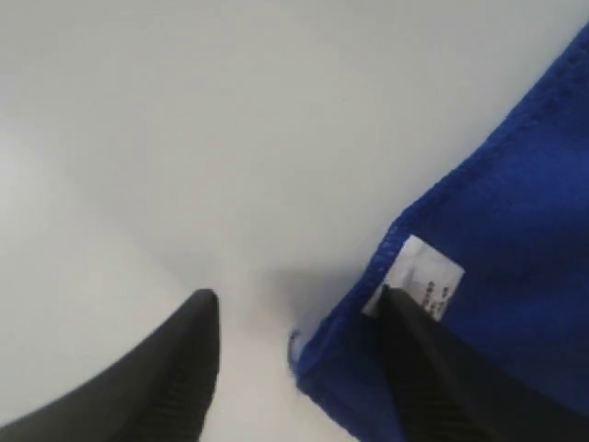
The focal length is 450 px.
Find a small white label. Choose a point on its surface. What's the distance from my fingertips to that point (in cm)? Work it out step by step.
Where the fingertips would meet: at (299, 321), depth ≈ 12.0 cm
Small white label: at (428, 275), depth ≈ 13.0 cm
Ahead = object depth − fingertip depth = 13.0 − 12.0 = 1.0 cm
Right of the fingertips ≈ 3.7 cm
Down from the fingertips ≈ -1.0 cm
Straight-line distance = √(ahead² + right² + down²) = √(1.0² + 3.7² + (-1.0)²) = 4.0 cm
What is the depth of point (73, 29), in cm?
14.3
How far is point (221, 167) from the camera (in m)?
0.145
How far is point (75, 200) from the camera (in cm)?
14.9
